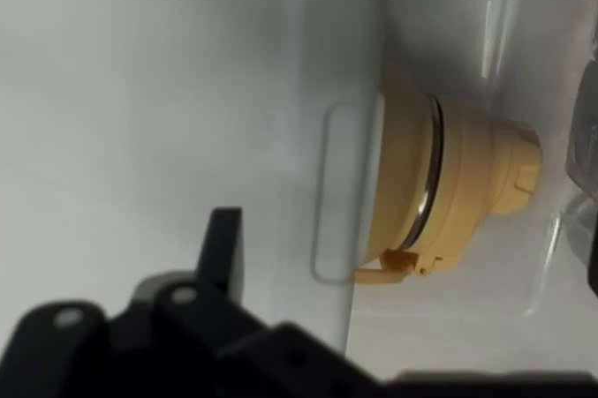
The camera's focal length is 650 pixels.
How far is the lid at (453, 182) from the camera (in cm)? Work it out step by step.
Real span ≈ 7.0 cm
Endpoints: (441, 270), (465, 106)
Span in pixels = √((465 − 441)² + (270 − 106)²) = 166 px
Depth = focal length × real span / span in pixels = 650 × 7.0 / 166 = 27.4 cm
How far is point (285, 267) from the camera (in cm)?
19.8
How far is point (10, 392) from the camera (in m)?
0.091
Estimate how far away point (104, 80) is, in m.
0.179
